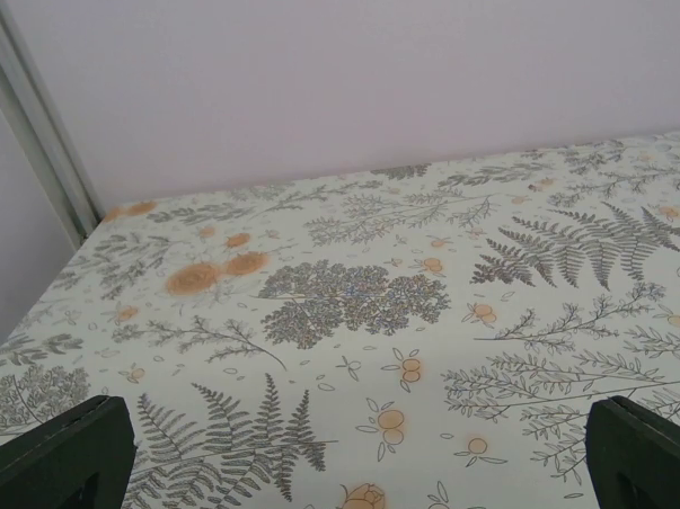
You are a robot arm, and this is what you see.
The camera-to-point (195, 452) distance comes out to 0.242 m.
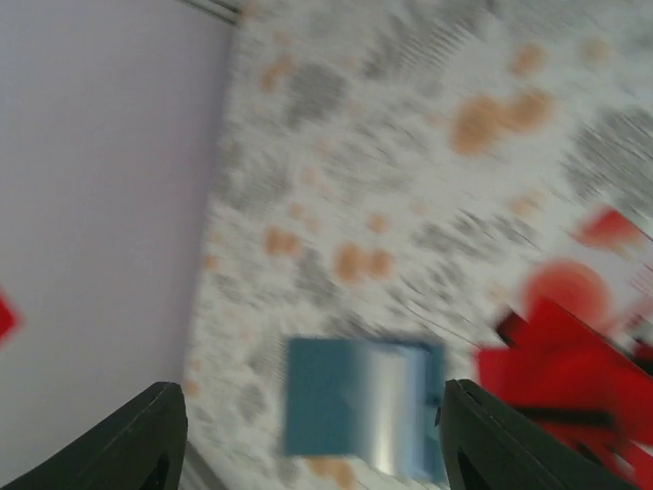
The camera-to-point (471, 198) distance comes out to 0.337 m.
